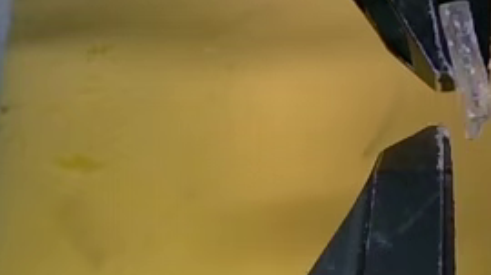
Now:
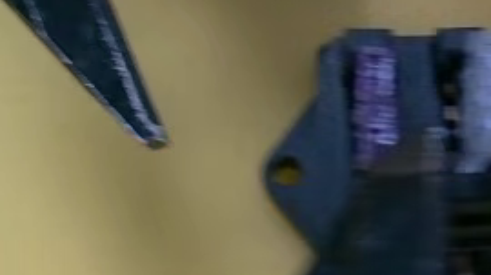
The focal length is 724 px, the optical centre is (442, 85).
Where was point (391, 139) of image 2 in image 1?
out of view
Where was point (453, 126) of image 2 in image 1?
out of view
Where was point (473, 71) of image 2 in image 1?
out of view
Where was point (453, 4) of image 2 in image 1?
out of view
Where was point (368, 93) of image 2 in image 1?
out of view
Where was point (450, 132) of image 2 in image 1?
out of view
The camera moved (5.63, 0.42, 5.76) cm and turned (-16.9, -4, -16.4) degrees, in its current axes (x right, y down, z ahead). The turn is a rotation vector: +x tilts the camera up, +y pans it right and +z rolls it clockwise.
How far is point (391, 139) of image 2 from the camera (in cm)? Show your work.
Same point in image 1: out of view, so can't triangulate
Estimated depth ~ 12.5 cm
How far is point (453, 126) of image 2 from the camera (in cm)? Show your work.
Same point in image 1: out of view, so can't triangulate
Estimated depth ~ 12.9 cm
